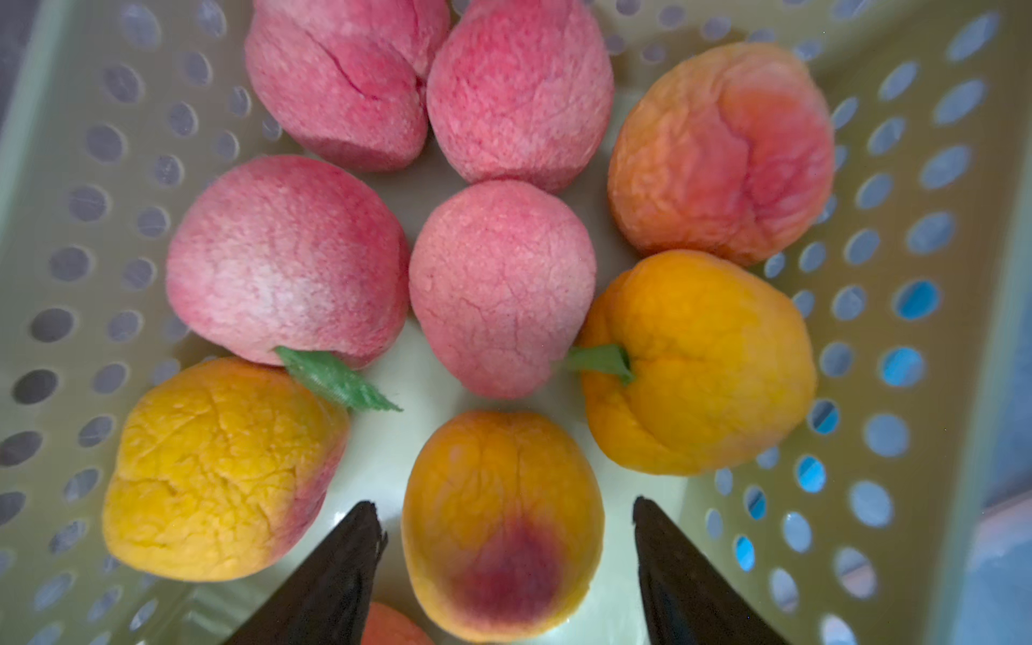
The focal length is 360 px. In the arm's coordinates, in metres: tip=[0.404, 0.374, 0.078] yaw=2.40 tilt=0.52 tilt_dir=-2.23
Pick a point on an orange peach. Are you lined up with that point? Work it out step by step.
Orange peach: at (496, 464)
Going straight down, the gripper lands at: (507, 521)
Error right in the image ≈ -0.004 m
Error up in the image ≈ 0.011 m
Image right, in the arm's axes = (cos(yaw), sin(yaw)) = (cos(2.40), sin(2.40)) = (-0.737, 0.675)
Image up, in the arm's axes = (-sin(yaw), cos(yaw)) = (-0.675, -0.737)
Move = error right × image right + error up × image up = -0.004 × (-0.737, 0.675) + 0.011 × (-0.675, -0.737) = (-0.004, -0.011) m
New position = tip + move = (0.404, 0.374) + (-0.004, -0.011) = (0.400, 0.363) m
Length of the move = √((-0.004)² + (-0.011)²) = 0.012 m
Lined up (within 0.02 m)? 0.012 < 0.02, so yes
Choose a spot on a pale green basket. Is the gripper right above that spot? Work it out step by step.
Pale green basket: at (893, 280)
Going straight down, the gripper lands at: (507, 521)
Error right in the image ≈ 0.092 m
Error up in the image ≈ 0.058 m
Image right, in the arm's axes = (cos(yaw), sin(yaw)) = (cos(2.40), sin(2.40)) = (-0.737, 0.675)
Image up, in the arm's axes = (-sin(yaw), cos(yaw)) = (-0.675, -0.737)
Move = error right × image right + error up × image up = 0.092 × (-0.737, 0.675) + 0.058 × (-0.675, -0.737) = (-0.107, 0.019) m
New position = tip + move = (0.404, 0.374) + (-0.107, 0.019) = (0.297, 0.393) m
Length of the move = √((-0.107)² + 0.019²) = 0.109 m
Lined up (within 0.02 m)? 0.109 ≥ 0.02, so no
